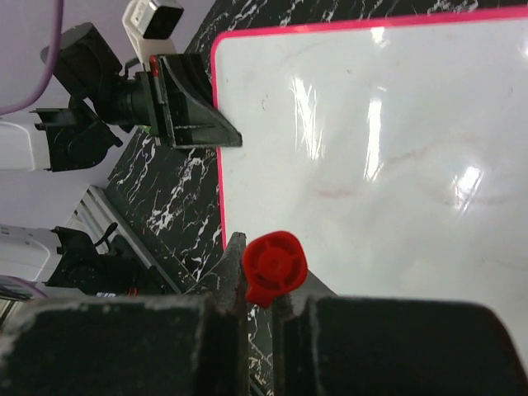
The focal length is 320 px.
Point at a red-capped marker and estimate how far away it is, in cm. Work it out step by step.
Location: (274, 260)
Edges: (272, 233), (278, 295)
Size in pixels = √((278 - 272)² + (295 - 233)²) = 62 px
True size ≈ 1.6 cm
Depth = focal length × true size / size in pixels = 320 × 1.6 / 62 = 8.3 cm
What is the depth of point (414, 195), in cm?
24.1
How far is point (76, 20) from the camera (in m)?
0.60
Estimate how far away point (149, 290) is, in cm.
53.4
